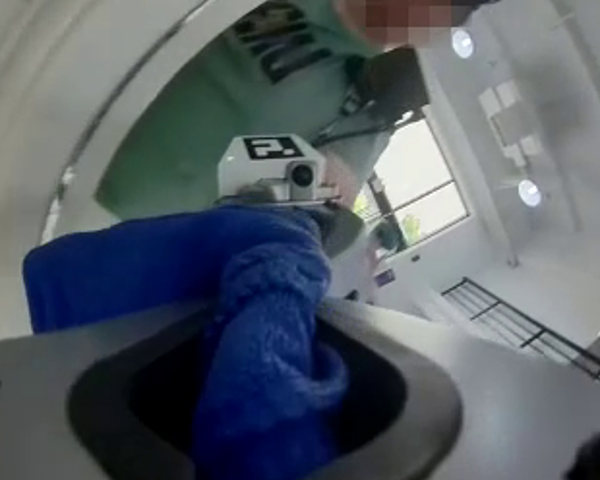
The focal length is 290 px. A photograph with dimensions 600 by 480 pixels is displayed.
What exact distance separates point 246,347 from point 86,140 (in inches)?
4.72

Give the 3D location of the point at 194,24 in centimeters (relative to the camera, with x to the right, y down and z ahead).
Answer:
(-4.5, -9.1, 9.8)

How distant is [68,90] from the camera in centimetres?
9.3

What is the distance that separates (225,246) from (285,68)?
1.534 feet

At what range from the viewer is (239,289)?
0.298 feet

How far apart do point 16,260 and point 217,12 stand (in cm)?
17.0

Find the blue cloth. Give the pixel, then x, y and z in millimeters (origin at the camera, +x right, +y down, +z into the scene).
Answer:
(252, 353), at (-12, 30, 79)

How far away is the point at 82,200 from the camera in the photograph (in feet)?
0.439

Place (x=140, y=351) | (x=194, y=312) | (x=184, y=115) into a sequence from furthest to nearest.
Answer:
(x=184, y=115) → (x=194, y=312) → (x=140, y=351)

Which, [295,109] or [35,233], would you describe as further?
[295,109]

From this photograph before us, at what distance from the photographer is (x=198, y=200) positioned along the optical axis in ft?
1.776

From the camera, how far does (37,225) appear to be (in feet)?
0.403

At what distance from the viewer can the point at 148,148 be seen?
0.460 metres

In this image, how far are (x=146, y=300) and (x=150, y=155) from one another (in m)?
0.450

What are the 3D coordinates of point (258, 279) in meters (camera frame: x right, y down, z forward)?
(-0.012, 0.012, 0.091)

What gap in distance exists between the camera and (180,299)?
4.15 inches

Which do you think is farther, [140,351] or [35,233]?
[35,233]

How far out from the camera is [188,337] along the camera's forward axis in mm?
86
